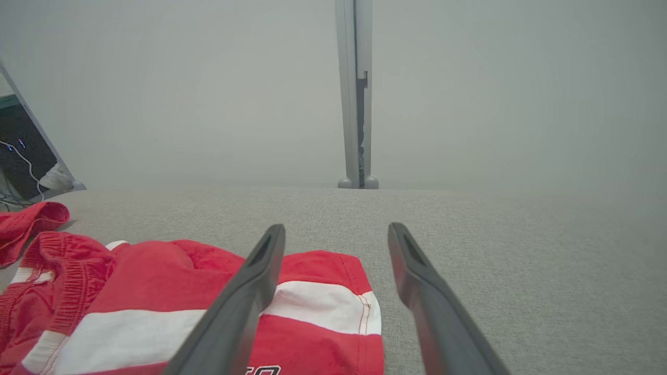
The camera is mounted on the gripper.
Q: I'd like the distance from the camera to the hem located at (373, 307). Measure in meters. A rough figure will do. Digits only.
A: 0.22
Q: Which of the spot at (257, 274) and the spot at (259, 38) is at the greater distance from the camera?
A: spot at (259, 38)
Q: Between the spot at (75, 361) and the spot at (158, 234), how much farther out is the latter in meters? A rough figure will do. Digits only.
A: 0.19
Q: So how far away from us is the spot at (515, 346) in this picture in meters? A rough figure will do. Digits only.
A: 0.19
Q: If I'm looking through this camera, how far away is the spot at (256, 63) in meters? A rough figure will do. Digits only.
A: 0.59
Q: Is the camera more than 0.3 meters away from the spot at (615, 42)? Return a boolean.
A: True
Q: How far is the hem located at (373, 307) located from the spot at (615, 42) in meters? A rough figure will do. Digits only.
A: 0.69
